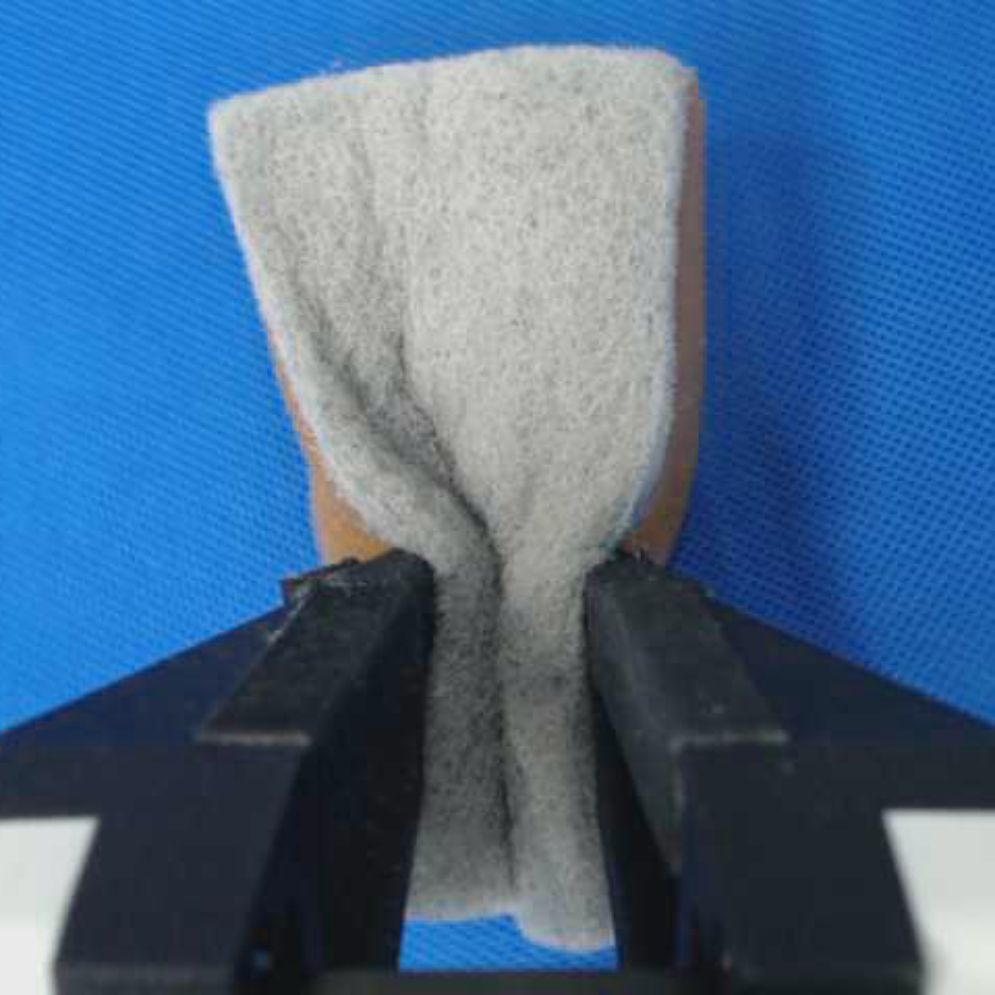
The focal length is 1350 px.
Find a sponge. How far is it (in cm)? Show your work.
Position in the image: (471, 309)
Edge pixels: (447, 59), (566, 948)
Apparent span = √((566 - 447)² + (948 - 59)²) = 897 px
Real span ≈ 10.5 cm
Distance from the camera = focal length × real span / apparent span = 1350 × 10.5 / 897 = 15.8 cm
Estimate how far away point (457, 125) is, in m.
0.155
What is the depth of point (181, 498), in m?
0.184
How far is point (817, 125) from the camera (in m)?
0.182
